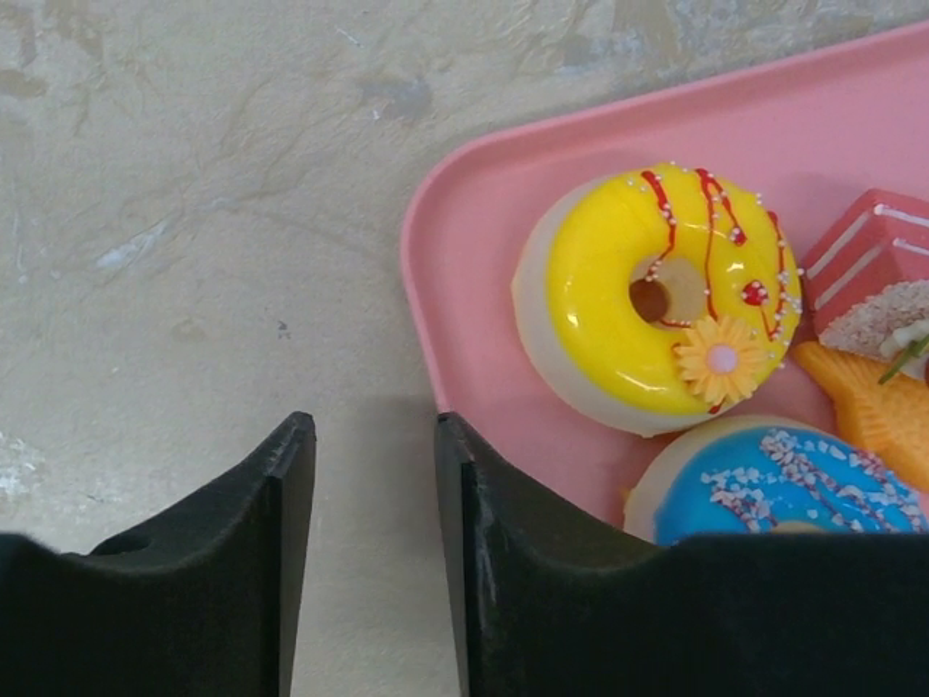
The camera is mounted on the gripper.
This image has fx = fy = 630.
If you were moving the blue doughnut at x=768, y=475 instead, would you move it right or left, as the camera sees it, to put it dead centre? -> left
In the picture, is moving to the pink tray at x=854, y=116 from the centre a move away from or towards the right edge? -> towards
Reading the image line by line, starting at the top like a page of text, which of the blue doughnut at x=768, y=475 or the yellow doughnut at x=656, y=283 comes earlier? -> the yellow doughnut
